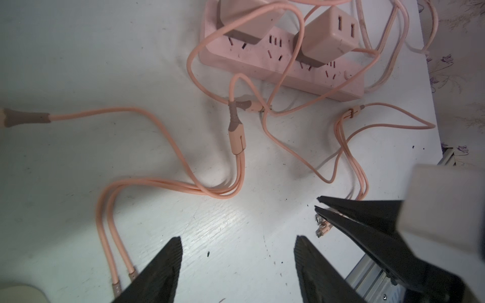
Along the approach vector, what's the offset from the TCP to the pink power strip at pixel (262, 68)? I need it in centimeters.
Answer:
12.0 centimeters
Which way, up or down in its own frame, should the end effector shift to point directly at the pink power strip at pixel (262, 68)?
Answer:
up
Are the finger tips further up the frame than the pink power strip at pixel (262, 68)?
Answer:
no
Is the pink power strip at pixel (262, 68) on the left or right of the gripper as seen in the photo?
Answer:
right
